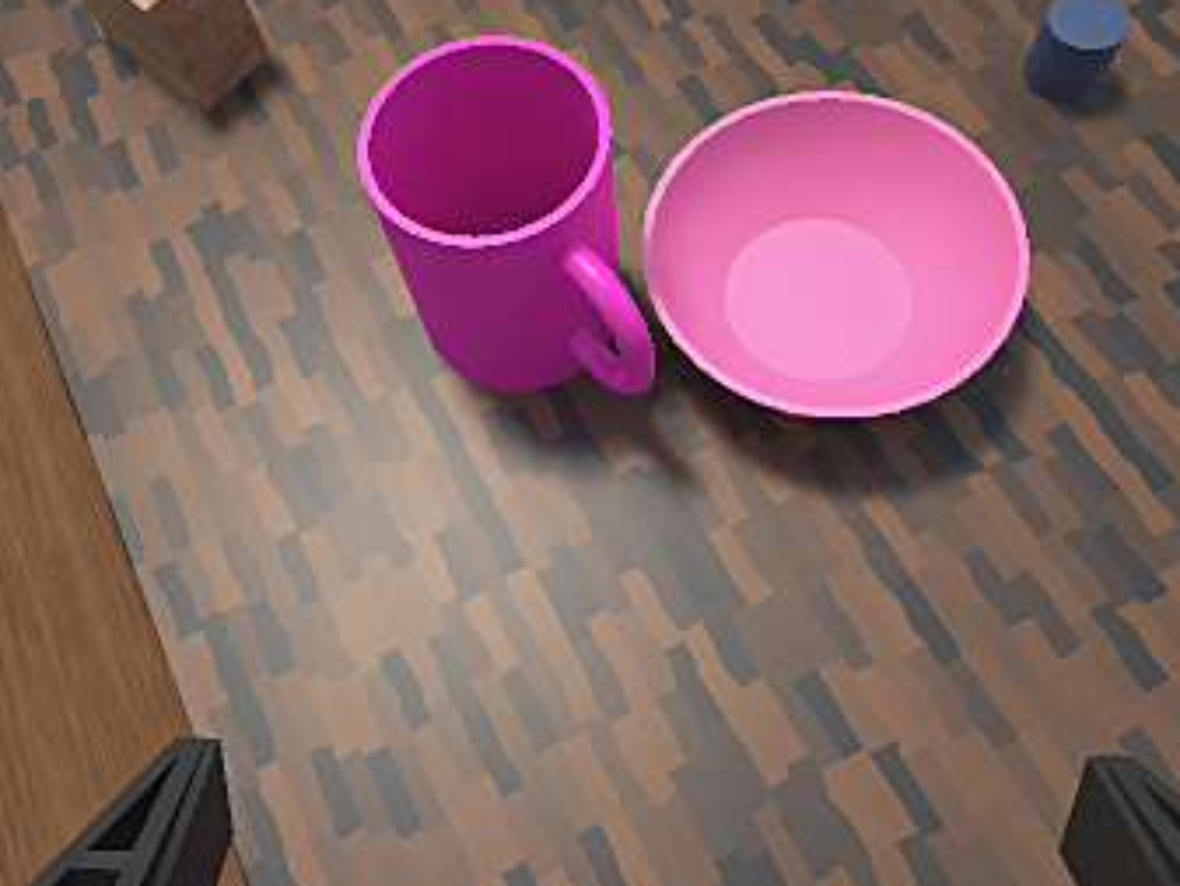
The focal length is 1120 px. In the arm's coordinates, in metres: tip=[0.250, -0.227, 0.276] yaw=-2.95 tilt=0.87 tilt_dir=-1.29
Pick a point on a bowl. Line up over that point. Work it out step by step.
Bowl: at (835, 253)
Going straight down, the gripper lands at: (656, 856)
Offset right in the picture: about 0.069 m
Offset up in the picture: about 0.204 m
Picture right, in the arm's axes = (cos(yaw), sin(yaw)) = (cos(-2.95), sin(-2.95)) = (-0.982, -0.190)
Picture up, in the arm's axes = (-sin(yaw), cos(yaw)) = (0.190, -0.982)
Move = offset right * picture right + offset up * picture up = 0.069 * (-0.982, -0.190) + 0.204 * (0.190, -0.982) = (-0.029, -0.213) m
Goal = tip + move = (0.250, -0.227) + (-0.029, -0.213) = (0.221, -0.440) m
Distance to move = sqrt((-0.029)^2 + (-0.213)^2) = 0.215 m
Already lined up (within 0.02 m)? 0.215 >= 0.02, so no
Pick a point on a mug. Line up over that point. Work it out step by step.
Mug: at (498, 173)
Going straight down, the gripper lands at: (656, 856)
Offset right in the picture: about -0.050 m
Offset up in the picture: about 0.225 m
Picture right, in the arm's axes = (cos(yaw), sin(yaw)) = (cos(-2.95), sin(-2.95)) = (-0.982, -0.190)
Picture up, in the arm's axes = (-sin(yaw), cos(yaw)) = (0.190, -0.982)
Move = offset right * picture right + offset up * picture up = -0.050 * (-0.982, -0.190) + 0.225 * (0.190, -0.982) = (0.092, -0.211) m
Goal = tip + move = (0.250, -0.227) + (0.092, -0.211) = (0.342, -0.438) m
Distance to move = sqrt(0.092^2 + (-0.211)^2) = 0.230 m
Already lined up (within 0.02 m)? 0.230 >= 0.02, so no
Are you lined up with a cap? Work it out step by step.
Cap: at (1076, 43)
Going straight down, the gripper lands at: (656, 856)
Offset right in the picture: about 0.154 m
Offset up in the picture: about 0.271 m
Picture right, in the arm's axes = (cos(yaw), sin(yaw)) = (cos(-2.95), sin(-2.95)) = (-0.982, -0.190)
Picture up, in the arm's axes = (-sin(yaw), cos(yaw)) = (0.190, -0.982)
Move = offset right * picture right + offset up * picture up = 0.154 * (-0.982, -0.190) + 0.271 * (0.190, -0.982) = (-0.100, -0.295) m
Goal = tip + move = (0.250, -0.227) + (-0.100, -0.295) = (0.150, -0.522) m
Distance to move = sqrt((-0.100)^2 + (-0.295)^2) = 0.311 m
Lined up (within 0.02 m)? 0.311 >= 0.02, so no
